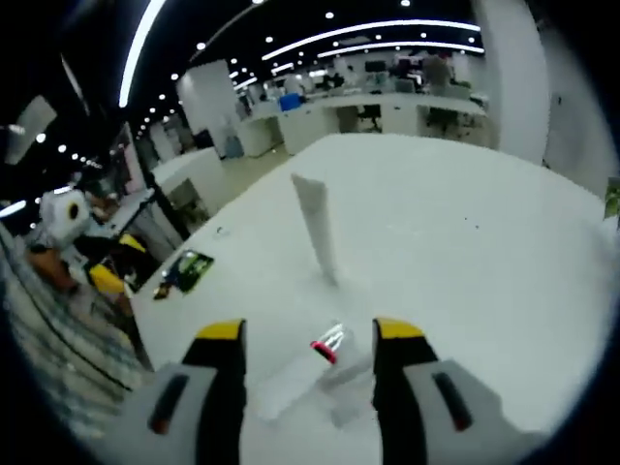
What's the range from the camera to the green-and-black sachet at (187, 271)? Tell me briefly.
The green-and-black sachet at (187, 271) sits 43.2 centimetres from the camera.

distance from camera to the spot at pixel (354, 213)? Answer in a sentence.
The distance between the lens and the spot at pixel (354, 213) is 44.7 centimetres.

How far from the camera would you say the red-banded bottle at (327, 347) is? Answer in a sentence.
Judging by eye, the red-banded bottle at (327, 347) is 21.2 centimetres from the camera.

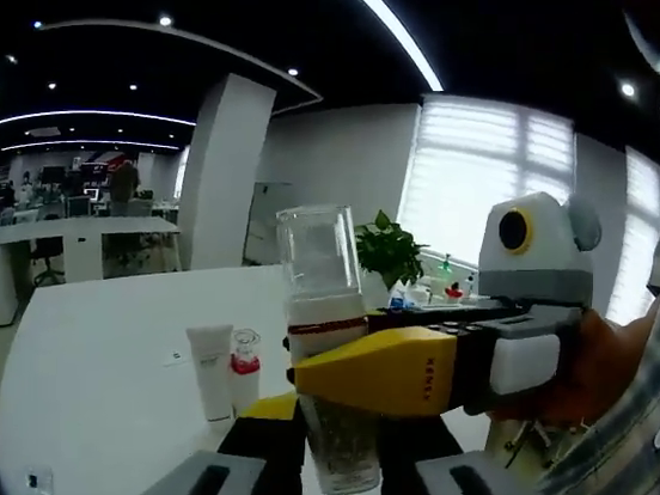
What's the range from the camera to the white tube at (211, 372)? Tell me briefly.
The white tube at (211, 372) sits 26.4 centimetres from the camera.

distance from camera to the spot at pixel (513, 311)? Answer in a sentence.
The distance between the lens and the spot at pixel (513, 311) is 9.8 centimetres.

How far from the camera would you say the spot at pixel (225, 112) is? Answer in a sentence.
Judging by eye, the spot at pixel (225, 112) is 223.6 centimetres from the camera.

